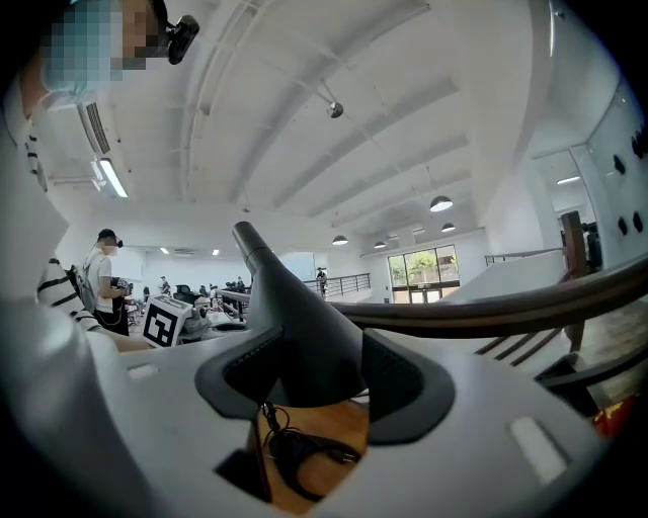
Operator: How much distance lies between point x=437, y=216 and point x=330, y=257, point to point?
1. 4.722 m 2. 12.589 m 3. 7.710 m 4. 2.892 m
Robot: 1
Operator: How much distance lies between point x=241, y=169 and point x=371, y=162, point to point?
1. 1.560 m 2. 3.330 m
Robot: 2
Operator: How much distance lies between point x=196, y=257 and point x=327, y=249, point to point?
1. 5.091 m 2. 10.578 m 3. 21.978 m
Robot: 1
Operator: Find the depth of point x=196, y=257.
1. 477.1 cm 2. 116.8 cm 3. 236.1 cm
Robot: 1
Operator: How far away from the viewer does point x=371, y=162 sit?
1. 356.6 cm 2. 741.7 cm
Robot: 1
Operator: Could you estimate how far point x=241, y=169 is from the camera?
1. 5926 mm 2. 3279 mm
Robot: 2
